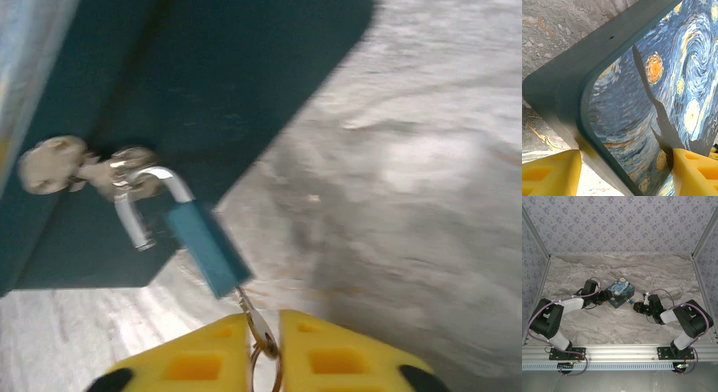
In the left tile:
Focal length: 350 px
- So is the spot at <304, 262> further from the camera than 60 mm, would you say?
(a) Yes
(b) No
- (a)
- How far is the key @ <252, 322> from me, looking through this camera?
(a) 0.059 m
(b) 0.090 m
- (b)
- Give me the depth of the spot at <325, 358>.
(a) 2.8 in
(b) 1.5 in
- (a)
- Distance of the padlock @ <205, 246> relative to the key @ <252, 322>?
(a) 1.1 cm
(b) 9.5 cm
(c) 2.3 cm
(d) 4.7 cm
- (c)
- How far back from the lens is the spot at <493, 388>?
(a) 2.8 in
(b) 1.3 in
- (a)
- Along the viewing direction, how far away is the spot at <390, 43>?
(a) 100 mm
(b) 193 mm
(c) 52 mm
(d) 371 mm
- (a)
